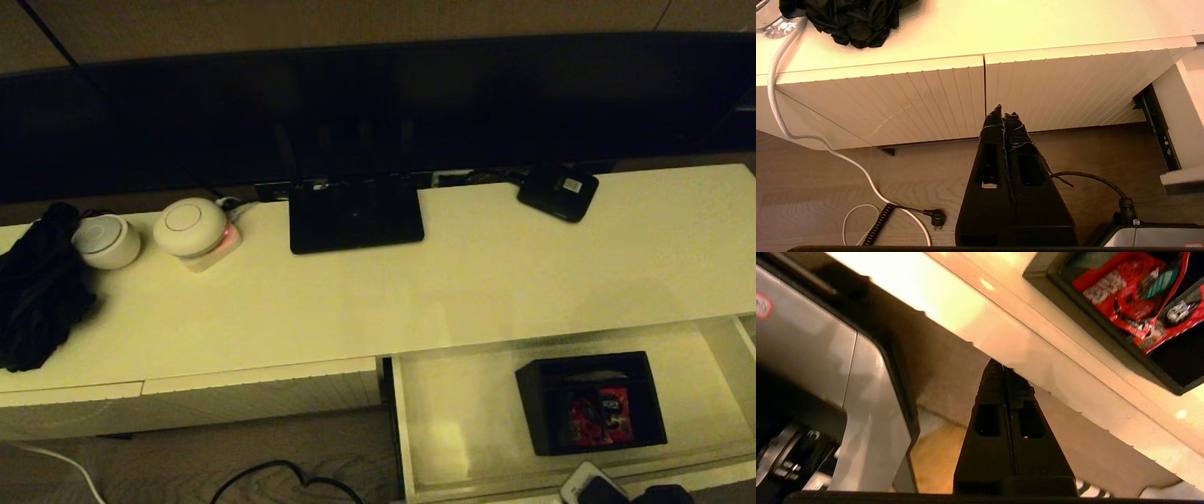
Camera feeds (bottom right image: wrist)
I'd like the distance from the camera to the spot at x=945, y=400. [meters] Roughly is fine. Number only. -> 0.56
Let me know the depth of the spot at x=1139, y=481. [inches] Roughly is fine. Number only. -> 29
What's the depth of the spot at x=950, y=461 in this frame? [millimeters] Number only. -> 621
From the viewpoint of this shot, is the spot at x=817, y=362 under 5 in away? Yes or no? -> no
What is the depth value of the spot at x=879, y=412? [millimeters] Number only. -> 269
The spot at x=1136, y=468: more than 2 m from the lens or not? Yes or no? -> no
